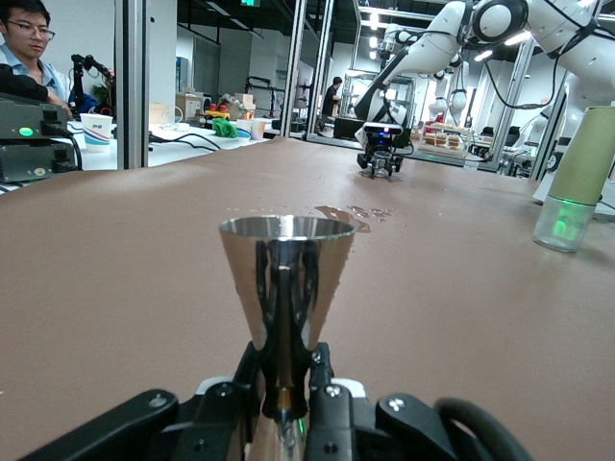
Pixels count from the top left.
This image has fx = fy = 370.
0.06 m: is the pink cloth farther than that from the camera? not in this picture
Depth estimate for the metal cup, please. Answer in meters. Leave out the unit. 0.110
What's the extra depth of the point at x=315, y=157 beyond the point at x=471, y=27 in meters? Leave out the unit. 0.368
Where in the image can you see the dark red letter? not found
